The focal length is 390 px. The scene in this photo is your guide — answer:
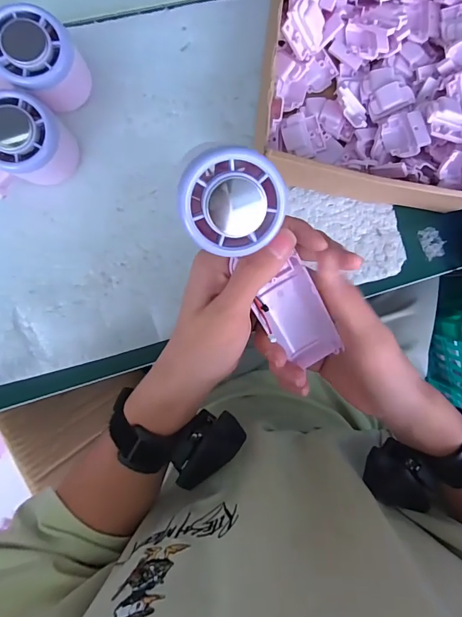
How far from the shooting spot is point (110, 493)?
0.326 meters

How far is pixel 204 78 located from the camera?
33.5 centimetres

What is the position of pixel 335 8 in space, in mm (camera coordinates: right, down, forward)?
(88, -249, 299)

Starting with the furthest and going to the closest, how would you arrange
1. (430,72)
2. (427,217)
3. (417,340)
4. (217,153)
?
(417,340) > (427,217) > (430,72) > (217,153)

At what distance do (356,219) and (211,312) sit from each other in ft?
0.634

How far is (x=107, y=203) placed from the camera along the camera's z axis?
1.133ft

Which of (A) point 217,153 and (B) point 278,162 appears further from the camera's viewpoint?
(B) point 278,162

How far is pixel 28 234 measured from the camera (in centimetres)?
34.8

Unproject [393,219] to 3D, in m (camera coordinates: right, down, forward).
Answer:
(0.156, -0.085, 0.347)

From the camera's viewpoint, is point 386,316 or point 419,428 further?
point 386,316

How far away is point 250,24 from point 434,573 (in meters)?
0.428

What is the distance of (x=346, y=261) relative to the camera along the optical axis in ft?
0.742

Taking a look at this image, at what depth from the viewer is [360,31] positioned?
312 millimetres

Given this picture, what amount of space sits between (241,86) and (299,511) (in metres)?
0.342

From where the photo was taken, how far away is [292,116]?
0.317 m

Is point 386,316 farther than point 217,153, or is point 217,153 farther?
point 386,316

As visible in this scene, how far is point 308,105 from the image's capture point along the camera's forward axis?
0.324 metres

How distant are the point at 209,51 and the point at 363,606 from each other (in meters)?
0.408

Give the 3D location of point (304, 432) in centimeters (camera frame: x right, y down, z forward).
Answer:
(7.4, 12.0, 38.0)

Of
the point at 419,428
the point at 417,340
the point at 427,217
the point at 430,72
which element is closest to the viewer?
the point at 419,428

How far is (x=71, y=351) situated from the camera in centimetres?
35.8

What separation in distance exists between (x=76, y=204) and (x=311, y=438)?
0.295 meters

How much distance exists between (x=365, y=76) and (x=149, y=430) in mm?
340
